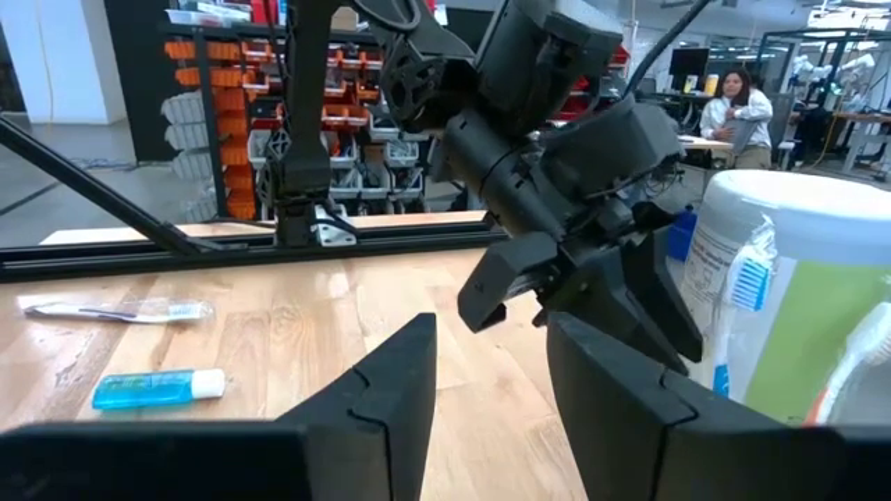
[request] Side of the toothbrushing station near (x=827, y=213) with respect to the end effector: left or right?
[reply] right
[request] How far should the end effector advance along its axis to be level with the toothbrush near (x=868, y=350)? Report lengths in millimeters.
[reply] 106 millimeters
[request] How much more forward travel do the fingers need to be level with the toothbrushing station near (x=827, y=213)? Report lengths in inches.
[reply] 5.2 inches
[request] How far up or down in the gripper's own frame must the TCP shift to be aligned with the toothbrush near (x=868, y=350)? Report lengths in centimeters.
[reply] down: 7.4 centimeters
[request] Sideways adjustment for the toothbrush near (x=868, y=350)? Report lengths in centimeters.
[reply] right: 21.0 centimeters
